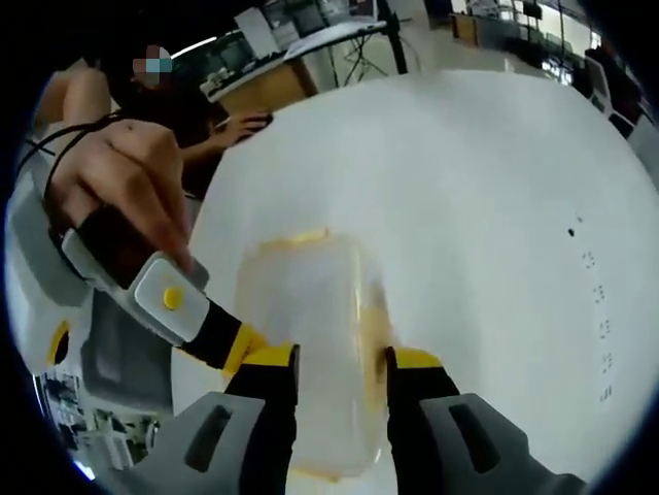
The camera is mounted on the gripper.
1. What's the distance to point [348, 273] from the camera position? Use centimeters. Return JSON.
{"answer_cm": 21.8}
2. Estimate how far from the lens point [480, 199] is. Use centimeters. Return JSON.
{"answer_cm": 20.3}
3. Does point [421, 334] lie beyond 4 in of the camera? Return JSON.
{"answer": true}
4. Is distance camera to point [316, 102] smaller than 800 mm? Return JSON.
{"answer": true}
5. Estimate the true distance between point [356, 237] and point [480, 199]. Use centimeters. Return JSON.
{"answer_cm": 14.8}
